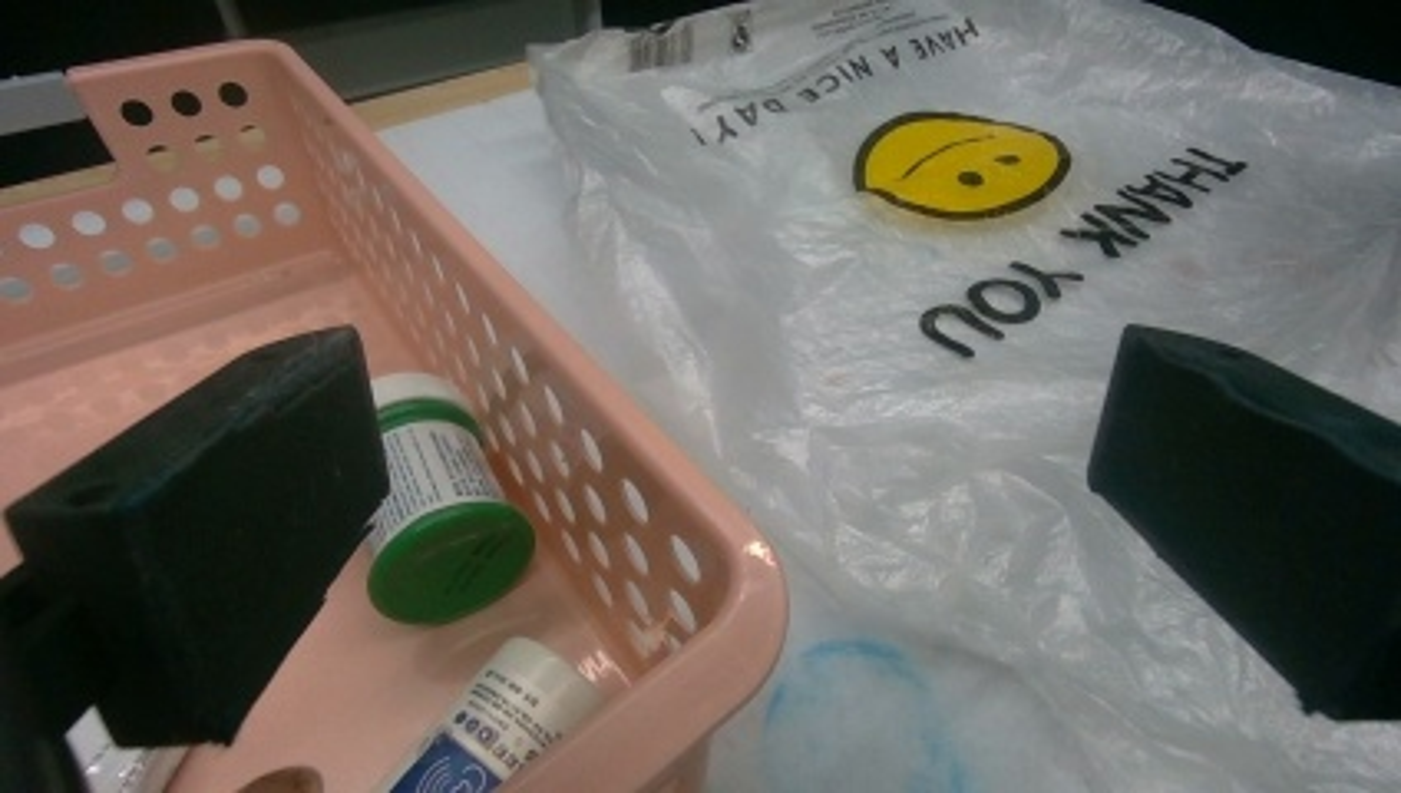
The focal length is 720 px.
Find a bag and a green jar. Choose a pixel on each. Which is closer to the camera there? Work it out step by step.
Bag: pixel (913, 189), depth: about 33.6 cm
Green jar: pixel (451, 540), depth: about 16.3 cm
Depths: 16.3 < 33.6
Answer: green jar
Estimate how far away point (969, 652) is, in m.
0.176
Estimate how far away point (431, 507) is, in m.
0.162
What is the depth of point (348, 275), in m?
0.286
